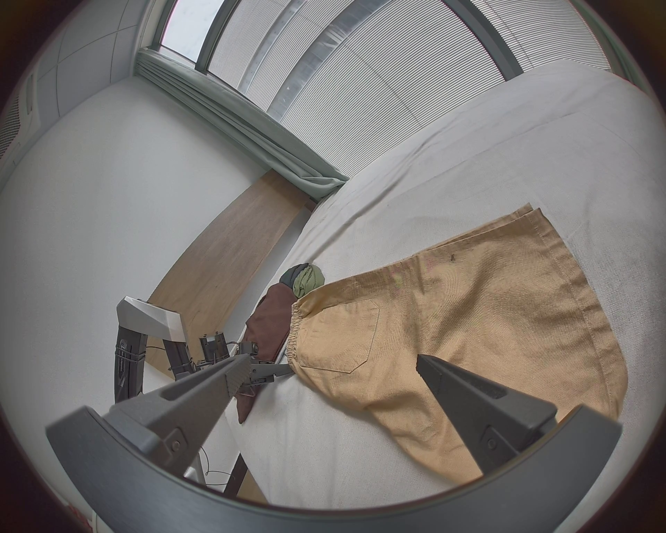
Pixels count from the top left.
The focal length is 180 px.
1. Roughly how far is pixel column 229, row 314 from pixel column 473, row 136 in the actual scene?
That's roughly 1215 millimeters.
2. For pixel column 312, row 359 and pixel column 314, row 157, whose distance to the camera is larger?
Pixel column 314, row 157 sits farther back.
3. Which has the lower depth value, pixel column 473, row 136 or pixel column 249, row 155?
Pixel column 473, row 136 is in front.
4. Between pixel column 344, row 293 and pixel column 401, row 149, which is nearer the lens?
Looks like pixel column 344, row 293.
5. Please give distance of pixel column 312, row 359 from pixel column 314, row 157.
My estimate is 1252 millimeters.
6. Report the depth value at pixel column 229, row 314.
It's 838 millimeters away.
